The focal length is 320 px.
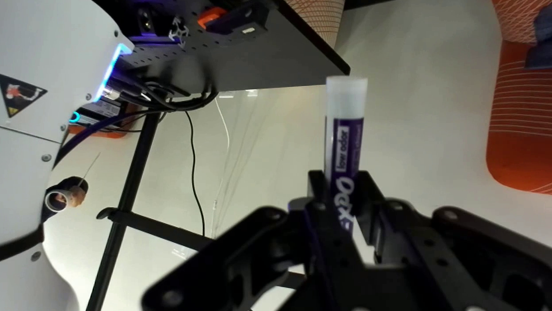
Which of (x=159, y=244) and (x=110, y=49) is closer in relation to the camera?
(x=110, y=49)

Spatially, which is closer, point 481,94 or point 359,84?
point 359,84

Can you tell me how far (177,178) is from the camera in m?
1.784

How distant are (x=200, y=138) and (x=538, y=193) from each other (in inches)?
57.03

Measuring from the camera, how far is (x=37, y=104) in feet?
1.019

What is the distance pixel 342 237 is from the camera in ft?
0.326

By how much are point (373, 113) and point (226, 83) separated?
769 millimetres

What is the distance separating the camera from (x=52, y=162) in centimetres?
34.4

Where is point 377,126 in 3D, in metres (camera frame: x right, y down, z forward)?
(0.371, -0.107, 1.187)

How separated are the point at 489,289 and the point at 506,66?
0.951 meters

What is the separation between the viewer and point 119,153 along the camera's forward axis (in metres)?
2.056

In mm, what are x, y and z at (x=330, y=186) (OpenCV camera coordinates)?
(26, 15, 153)

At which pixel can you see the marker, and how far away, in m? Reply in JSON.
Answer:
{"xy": [347, 142], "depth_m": 0.148}

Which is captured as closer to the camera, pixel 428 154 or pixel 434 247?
pixel 434 247

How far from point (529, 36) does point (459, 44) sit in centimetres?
33.5

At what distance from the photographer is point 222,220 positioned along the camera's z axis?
152.4 centimetres

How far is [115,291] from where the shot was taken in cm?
173.2

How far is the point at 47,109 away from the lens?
31.9cm
